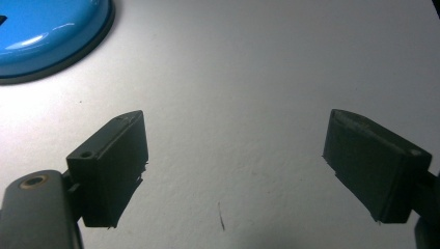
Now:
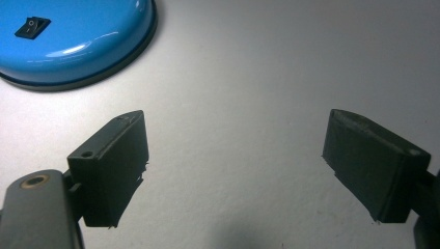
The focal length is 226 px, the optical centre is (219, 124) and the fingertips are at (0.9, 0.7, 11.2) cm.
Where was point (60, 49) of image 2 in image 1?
[19, 41]
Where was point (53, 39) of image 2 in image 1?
[11, 33]
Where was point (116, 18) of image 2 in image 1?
[71, 10]
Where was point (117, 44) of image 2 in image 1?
[74, 35]
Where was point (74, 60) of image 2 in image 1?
[31, 52]
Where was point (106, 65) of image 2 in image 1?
[64, 56]
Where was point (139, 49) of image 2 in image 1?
[96, 40]
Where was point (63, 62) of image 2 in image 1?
[21, 54]
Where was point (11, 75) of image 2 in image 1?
out of view
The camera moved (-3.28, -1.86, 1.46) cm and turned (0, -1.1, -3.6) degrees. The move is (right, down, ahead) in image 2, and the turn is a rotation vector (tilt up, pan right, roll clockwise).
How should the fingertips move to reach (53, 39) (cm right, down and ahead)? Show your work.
Match in image 1: (11, 33)
Lens distortion: small
Corrected for the turn = (11, 33) rotated by (0, 1.1, 3.6) degrees = (25, 22)
Shift in x = 25 - 53 = -28 px
Pixels from centre = 25 - 219 = -194 px
Depth = (focal length * move right - pixels from centre * move ahead) / shift = (226 * (-3.28) - (-194) * 1.46) / (-28) = (-741.28 - (-283.24)) / (-28) = -458.04 / (-28) = 16.4 cm
Right of the camera ≈ -12.2 cm
Down from the camera ≈ -6.2 cm
Offset = (right, down, depth) - fingertips = (-12.2, -6.2, 16.4) - (0.9, 0.7, 11.2) = (-13.1, -6.9, 5.2) cm
Would the fingertips close on that exact spot? no
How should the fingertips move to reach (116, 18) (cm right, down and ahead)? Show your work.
Match in image 1: (71, 10)
Lens distortion: small
Corrected for the turn = (71, 10) rotated by (0, 1.1, 3.6) degrees = (84, 3)
Shift in x = 84 - 116 = -32 px
Pixels from centre = 84 - 219 = -135 px
Depth = (focal length * move right - pixels from centre * move ahead) / shift = (226 * (-3.28) - (-135) * 1.46) / (-32) = (-741.28 - (-197.1)) / (-32) = -544.18 / (-32) = 17.0 cm
Right of the camera = (x - centre x) * depth / focal length = (116 - 219) * 17.0 / 226 = -7.7 cm
Down from the camera = (y - centre y) * depth / focal length = (18 - 124) * 17.0 / 226 = -8.0 cm
Offset = (right, down, depth) - fingertips = (-7.7, -8.0, 17.0) - (0.9, 0.7, 11.2) = (-8.6, -8.7, 5.8) cm
Would the fingertips close on that exact spot? no
